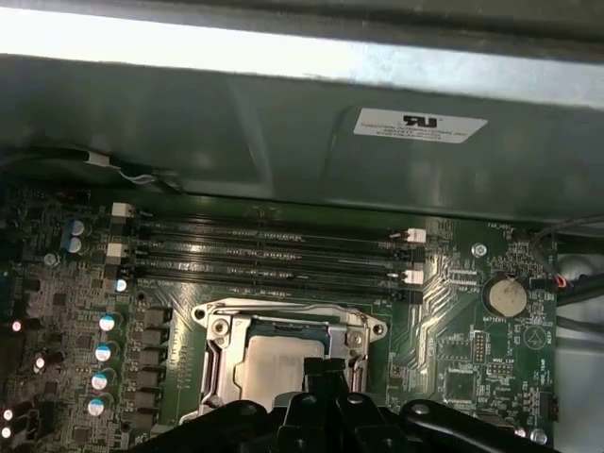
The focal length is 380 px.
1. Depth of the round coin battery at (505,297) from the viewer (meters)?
around 0.194m
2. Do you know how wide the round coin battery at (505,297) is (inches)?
around 0.9in
